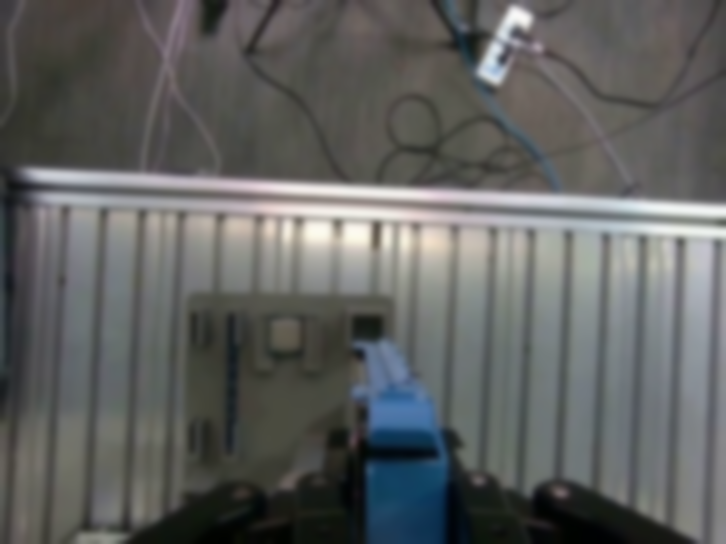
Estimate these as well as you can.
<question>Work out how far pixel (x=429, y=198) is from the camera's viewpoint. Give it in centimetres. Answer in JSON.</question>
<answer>{"answer_cm": 46.3}</answer>
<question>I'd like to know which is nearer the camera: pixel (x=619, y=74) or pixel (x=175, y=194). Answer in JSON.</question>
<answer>{"answer": "pixel (x=175, y=194)"}</answer>
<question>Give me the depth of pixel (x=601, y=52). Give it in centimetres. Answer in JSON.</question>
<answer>{"answer_cm": 133.6}</answer>
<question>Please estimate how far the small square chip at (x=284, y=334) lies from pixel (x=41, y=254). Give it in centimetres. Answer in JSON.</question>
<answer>{"answer_cm": 26.6}</answer>
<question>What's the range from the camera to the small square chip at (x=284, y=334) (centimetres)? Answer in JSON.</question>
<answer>{"answer_cm": 44.0}</answer>
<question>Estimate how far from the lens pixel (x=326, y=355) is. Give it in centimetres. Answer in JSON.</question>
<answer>{"answer_cm": 44.9}</answer>
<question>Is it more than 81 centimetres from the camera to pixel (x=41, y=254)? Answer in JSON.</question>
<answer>{"answer": false}</answer>
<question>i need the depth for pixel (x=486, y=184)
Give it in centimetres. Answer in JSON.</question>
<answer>{"answer_cm": 131.4}</answer>
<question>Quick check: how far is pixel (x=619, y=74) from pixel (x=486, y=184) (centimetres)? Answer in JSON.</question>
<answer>{"answer_cm": 53.4}</answer>
